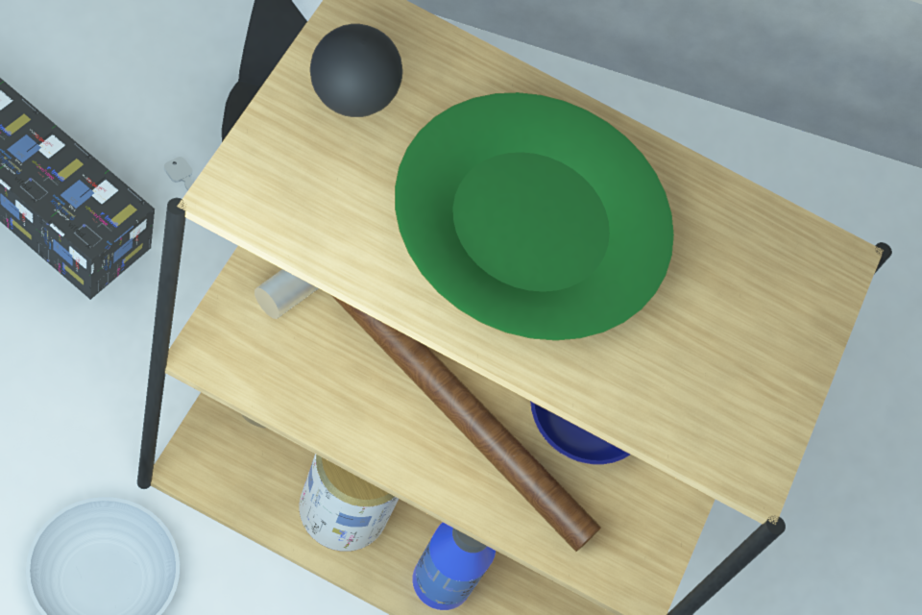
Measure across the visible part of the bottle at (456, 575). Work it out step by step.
Actual span ≈ 4.9 cm
Endpoints: (421, 555), (475, 586)
Span in pixels = √((475 - 421)² + (586 - 555)²) = 62 px
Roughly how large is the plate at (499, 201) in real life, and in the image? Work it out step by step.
Actual span ≈ 17.5 cm
Endpoints: (400, 162), (667, 269)
Span in pixels = √((667 - 400)² + (269 - 162)²) = 288 px
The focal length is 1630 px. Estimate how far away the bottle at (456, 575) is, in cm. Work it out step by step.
Depth = focal length · actual span / span in pixels = 1630 · 4.9 / 62 = 128.8 cm
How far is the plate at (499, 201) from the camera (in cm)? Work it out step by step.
Depth = focal length · actual span / span in pixels = 1630 · 17.5 / 288 = 99.0 cm
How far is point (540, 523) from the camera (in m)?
1.147
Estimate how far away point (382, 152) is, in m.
1.006
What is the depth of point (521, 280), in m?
0.980
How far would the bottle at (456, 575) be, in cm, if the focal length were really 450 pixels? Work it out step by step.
Depth = focal length · actual span / span in pixels = 450 · 4.9 / 62 = 35.6 cm
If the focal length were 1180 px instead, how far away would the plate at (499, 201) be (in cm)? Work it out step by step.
Depth = focal length · actual span / span in pixels = 1180 · 17.5 / 288 = 71.7 cm
